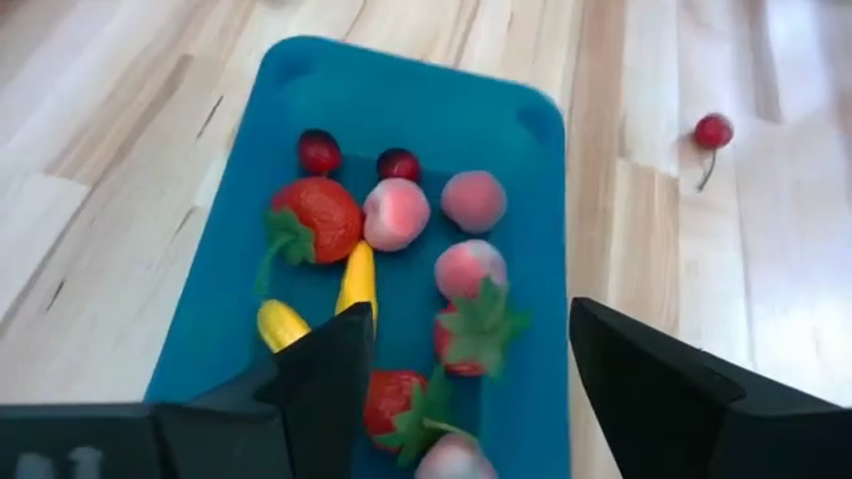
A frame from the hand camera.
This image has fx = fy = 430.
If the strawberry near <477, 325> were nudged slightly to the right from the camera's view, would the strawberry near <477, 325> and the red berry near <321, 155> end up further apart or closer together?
Further apart
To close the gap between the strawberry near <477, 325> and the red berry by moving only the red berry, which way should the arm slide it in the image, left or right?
Right
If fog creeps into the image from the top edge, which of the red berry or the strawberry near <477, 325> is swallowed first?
The red berry
